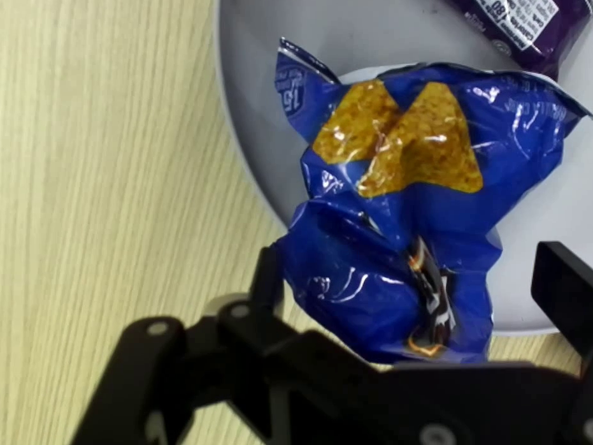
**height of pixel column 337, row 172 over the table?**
around 6.7 centimetres

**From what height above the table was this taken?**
around 21.7 centimetres

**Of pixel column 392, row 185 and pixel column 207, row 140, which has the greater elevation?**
pixel column 392, row 185

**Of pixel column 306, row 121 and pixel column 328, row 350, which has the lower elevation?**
pixel column 306, row 121

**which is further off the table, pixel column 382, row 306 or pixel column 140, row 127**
pixel column 382, row 306

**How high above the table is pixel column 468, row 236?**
around 4.9 centimetres

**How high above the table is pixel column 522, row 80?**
around 4.4 centimetres

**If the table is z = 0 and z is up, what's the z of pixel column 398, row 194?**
around 7.2 centimetres

